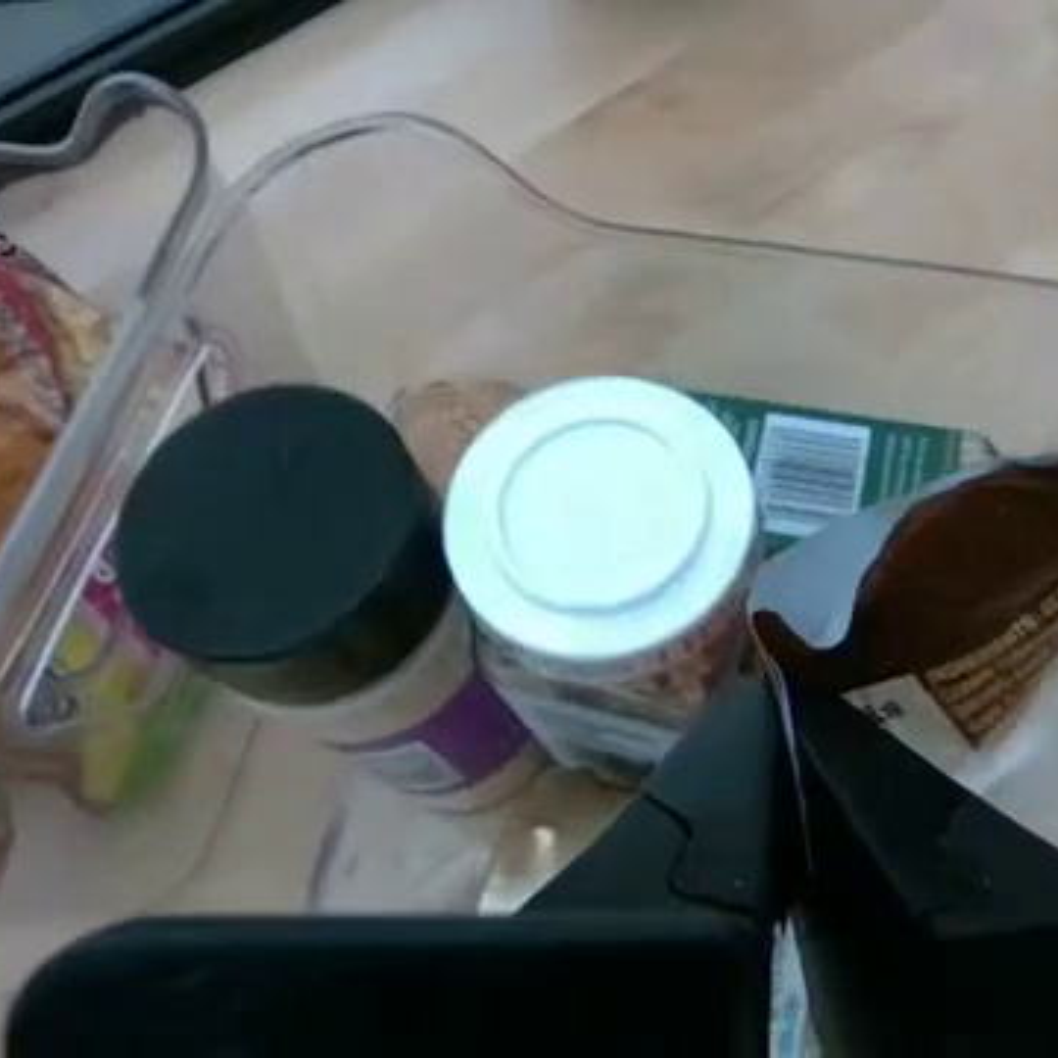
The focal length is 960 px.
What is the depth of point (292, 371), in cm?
28.2
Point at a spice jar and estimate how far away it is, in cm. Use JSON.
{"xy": [283, 571], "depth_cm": 13.4}
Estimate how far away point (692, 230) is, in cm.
30.2
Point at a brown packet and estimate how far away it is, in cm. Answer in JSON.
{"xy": [921, 606], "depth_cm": 10.9}
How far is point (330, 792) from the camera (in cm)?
23.8
